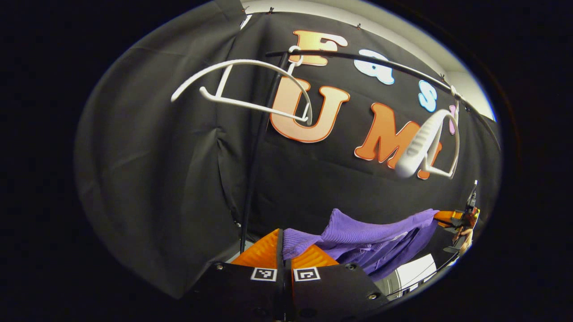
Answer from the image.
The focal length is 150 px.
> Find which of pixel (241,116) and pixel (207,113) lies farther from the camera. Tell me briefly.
The more distant is pixel (241,116).
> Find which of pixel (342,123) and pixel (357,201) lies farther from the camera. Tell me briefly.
The more distant is pixel (357,201).
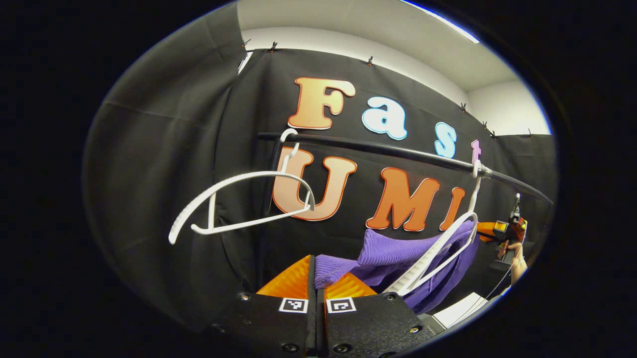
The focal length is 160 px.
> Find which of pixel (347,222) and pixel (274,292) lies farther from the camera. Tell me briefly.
The more distant is pixel (347,222).
